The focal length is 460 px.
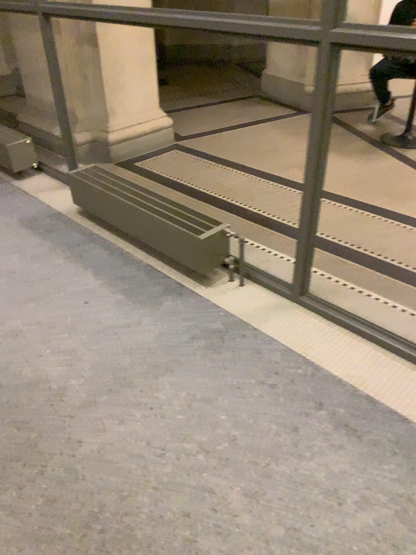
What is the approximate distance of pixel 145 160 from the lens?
3816mm

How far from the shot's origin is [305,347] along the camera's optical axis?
194cm

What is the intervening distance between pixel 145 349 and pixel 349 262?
3.95ft

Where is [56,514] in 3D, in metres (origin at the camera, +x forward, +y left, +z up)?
(1.37, 0.45, -0.72)

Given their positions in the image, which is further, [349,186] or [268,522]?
[349,186]

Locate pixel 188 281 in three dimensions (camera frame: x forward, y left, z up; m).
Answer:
(2.34, 0.09, -0.05)

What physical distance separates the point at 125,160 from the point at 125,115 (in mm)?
397

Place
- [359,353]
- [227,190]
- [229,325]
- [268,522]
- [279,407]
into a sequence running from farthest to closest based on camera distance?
[227,190] > [229,325] > [359,353] > [279,407] > [268,522]

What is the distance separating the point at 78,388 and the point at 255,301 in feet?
2.98

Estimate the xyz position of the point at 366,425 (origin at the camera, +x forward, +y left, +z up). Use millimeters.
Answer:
(1605, -556, -536)

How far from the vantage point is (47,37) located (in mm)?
2812

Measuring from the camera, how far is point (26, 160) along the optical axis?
11.4 ft

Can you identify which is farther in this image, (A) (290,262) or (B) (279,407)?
(A) (290,262)

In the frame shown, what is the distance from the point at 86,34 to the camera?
354cm

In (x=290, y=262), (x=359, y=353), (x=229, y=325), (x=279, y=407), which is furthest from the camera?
(x=290, y=262)

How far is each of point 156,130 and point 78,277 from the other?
216 cm

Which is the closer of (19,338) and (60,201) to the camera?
(19,338)

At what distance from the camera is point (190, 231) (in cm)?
223

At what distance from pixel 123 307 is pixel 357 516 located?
1305mm

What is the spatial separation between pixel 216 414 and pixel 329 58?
133 cm

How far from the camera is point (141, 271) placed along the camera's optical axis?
2.44 meters

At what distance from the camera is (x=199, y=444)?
155 centimetres

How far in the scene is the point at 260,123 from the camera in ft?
15.4
